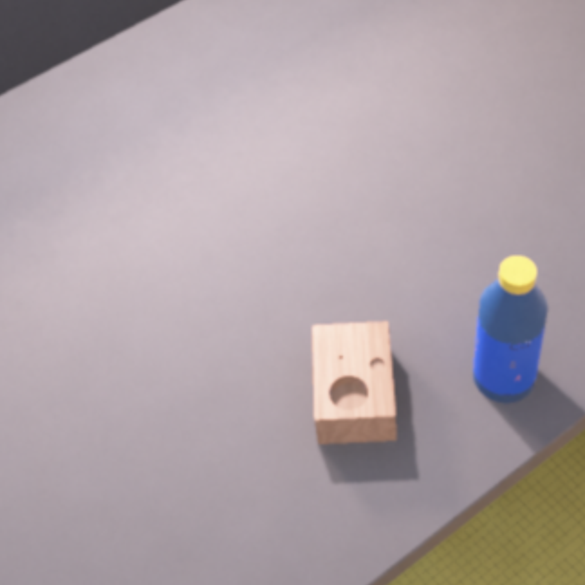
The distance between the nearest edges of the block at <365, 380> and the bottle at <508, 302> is 0.078 meters.
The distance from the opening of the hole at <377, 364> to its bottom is 0.004 meters.
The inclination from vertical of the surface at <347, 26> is 90 degrees.
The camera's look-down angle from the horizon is 54 degrees.
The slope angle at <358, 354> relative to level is 0 degrees.
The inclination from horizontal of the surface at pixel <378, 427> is 90 degrees.
